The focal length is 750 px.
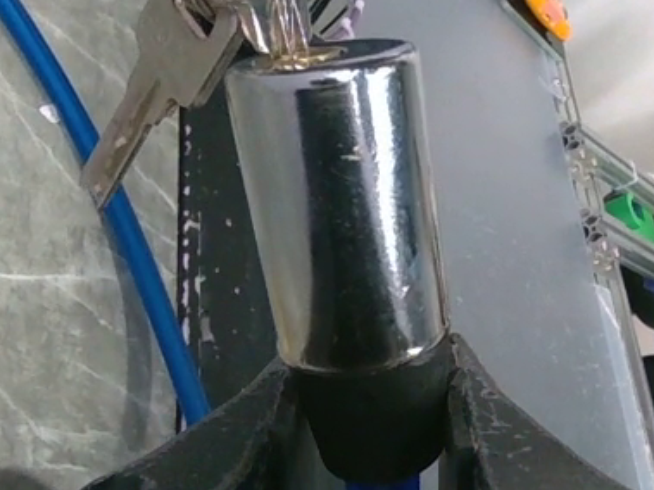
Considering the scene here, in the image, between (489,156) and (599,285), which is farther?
(599,285)

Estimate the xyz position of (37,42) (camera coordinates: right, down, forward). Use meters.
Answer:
(-0.141, -0.100, 0.386)

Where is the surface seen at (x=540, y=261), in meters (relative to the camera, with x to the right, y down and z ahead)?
(0.207, 0.016, 0.700)

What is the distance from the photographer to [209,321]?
40.5cm

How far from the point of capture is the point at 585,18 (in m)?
1.364

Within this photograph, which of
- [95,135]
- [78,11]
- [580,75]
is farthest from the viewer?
[580,75]

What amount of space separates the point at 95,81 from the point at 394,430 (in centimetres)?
34.7

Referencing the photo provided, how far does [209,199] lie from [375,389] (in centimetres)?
33.6

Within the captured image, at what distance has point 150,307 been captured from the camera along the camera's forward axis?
0.369 m

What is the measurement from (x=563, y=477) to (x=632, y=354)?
2.532 ft

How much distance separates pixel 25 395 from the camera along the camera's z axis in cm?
32.8

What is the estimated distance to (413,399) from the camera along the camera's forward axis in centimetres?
11.3

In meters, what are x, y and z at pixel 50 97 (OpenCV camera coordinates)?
(-0.135, -0.073, 0.387)

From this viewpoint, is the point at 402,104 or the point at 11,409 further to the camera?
the point at 11,409

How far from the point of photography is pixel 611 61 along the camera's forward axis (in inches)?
59.28

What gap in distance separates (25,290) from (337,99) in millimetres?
286

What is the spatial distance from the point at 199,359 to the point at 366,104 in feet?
1.028

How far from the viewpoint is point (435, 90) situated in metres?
0.674

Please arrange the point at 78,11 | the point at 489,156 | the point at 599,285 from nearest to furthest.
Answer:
the point at 78,11
the point at 489,156
the point at 599,285

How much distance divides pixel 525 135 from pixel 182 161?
46.3 centimetres

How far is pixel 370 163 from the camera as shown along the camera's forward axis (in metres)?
0.098

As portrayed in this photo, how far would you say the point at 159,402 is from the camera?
1.210ft

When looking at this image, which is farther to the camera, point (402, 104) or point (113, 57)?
point (113, 57)
